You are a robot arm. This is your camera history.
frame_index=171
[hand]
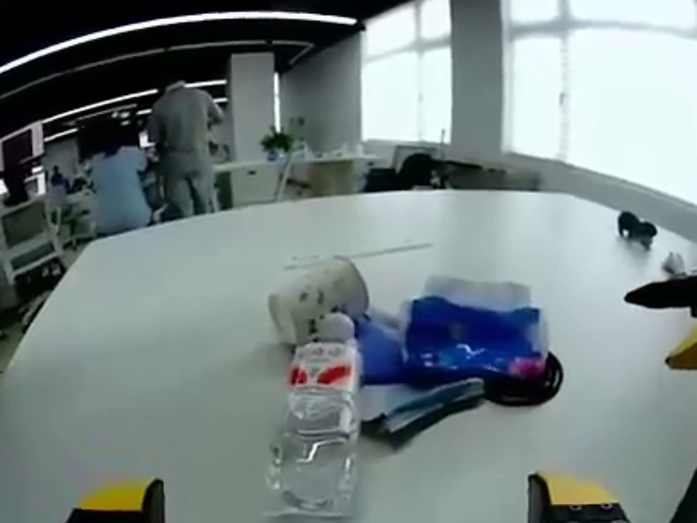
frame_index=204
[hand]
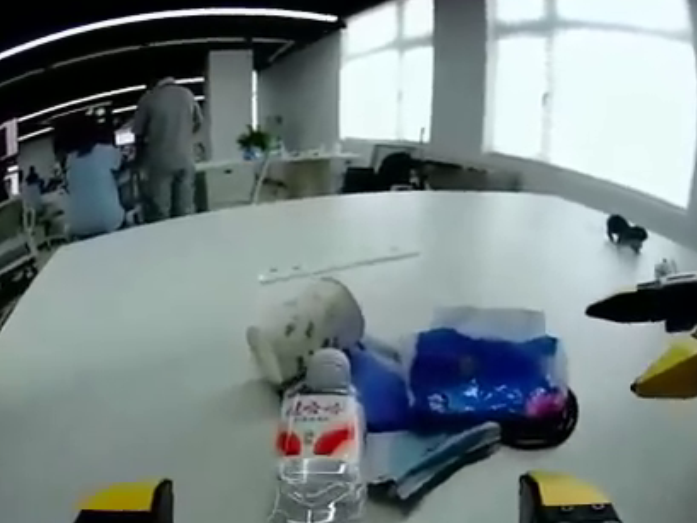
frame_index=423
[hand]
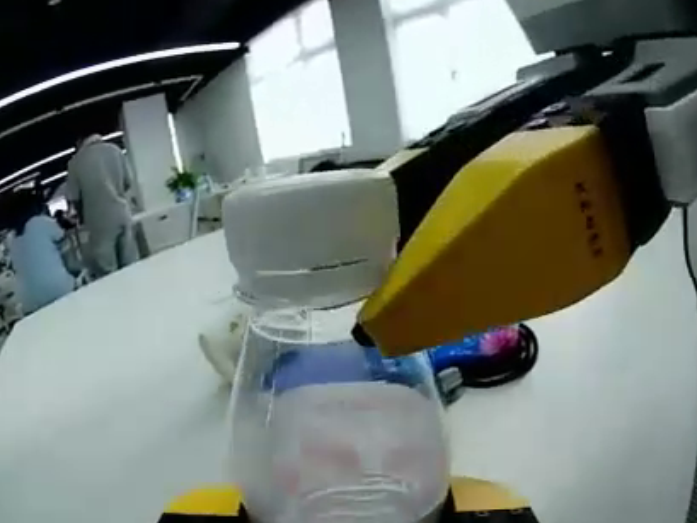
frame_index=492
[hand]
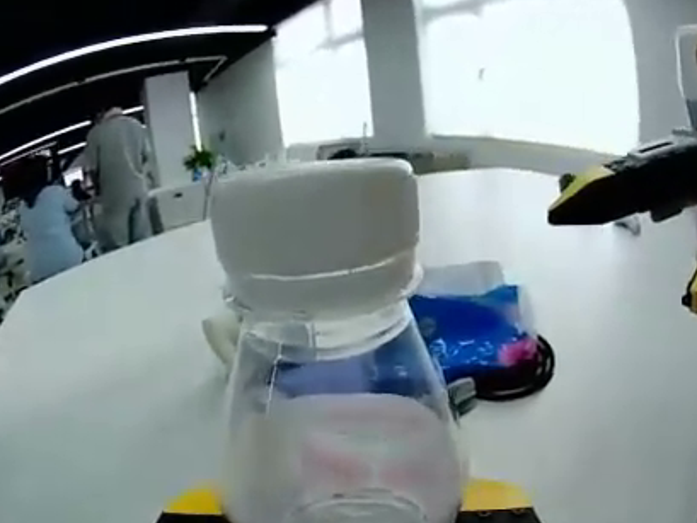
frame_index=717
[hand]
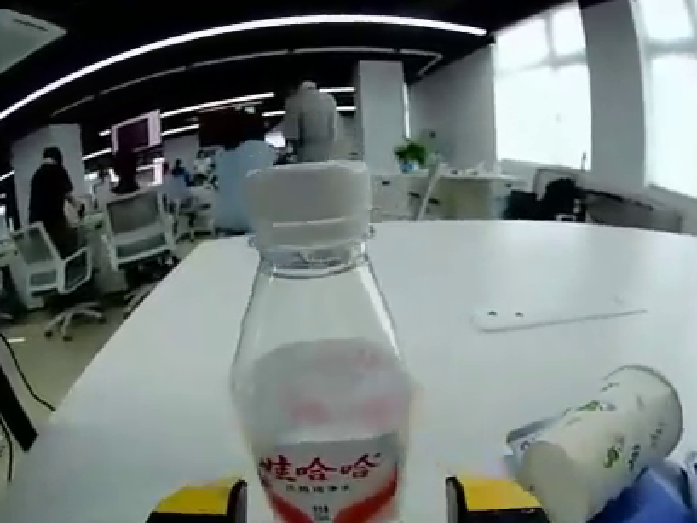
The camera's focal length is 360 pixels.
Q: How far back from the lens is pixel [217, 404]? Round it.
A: Approximately 0.3 m
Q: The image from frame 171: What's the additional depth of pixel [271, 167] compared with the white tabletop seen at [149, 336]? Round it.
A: Approximately 2.8 m
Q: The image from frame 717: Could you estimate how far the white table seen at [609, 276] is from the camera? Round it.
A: Approximately 0.5 m
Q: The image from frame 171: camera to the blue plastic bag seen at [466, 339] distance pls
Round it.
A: Approximately 0.3 m
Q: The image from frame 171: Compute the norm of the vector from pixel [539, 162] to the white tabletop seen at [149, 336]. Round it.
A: Approximately 2.8 m
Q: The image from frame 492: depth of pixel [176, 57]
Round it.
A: Approximately 4.3 m
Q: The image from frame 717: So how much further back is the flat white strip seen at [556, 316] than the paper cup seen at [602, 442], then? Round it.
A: Approximately 0.3 m
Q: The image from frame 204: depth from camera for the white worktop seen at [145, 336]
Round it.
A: Approximately 0.4 m
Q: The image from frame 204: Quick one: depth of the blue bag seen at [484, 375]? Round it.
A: Approximately 0.3 m
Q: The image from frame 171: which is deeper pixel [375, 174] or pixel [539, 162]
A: Pixel [375, 174]
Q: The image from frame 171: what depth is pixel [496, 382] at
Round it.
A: Approximately 0.3 m
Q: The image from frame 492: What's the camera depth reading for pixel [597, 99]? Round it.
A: Approximately 1.7 m
